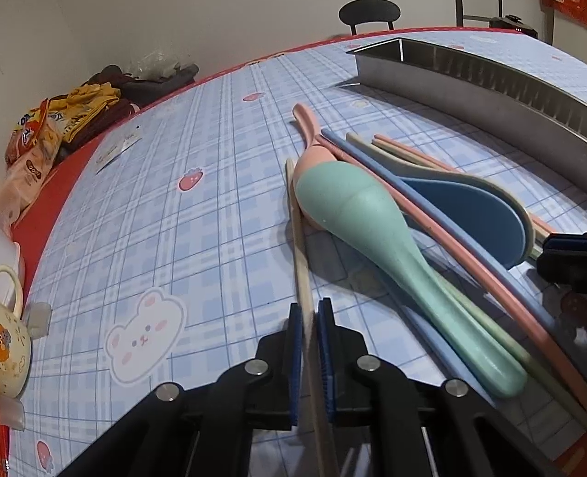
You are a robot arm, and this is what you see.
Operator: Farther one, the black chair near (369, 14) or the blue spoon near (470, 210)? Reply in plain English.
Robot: I think the black chair.
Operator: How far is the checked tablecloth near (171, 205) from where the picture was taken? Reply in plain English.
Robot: 8.7 inches from the camera.
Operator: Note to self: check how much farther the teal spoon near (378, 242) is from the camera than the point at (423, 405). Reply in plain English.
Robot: Close to 2.2 inches.
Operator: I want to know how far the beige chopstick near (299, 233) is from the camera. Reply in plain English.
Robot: The camera is 6.4 inches from the beige chopstick near (299, 233).
